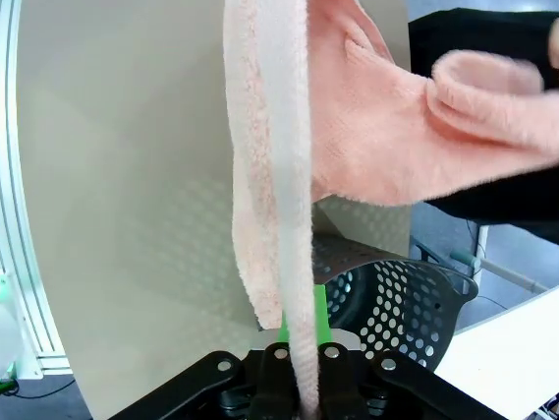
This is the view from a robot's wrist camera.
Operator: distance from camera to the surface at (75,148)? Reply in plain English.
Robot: 41.5 cm from the camera.
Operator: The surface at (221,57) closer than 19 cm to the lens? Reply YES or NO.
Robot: NO
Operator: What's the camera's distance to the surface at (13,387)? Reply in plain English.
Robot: Depth: 56.6 cm.
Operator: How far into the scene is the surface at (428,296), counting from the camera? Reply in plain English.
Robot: Roughly 42.8 cm.
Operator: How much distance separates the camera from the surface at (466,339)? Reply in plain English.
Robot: Roughly 70.9 cm from the viewpoint.
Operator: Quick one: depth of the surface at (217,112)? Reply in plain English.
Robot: The camera is 46.0 cm from the surface at (217,112).
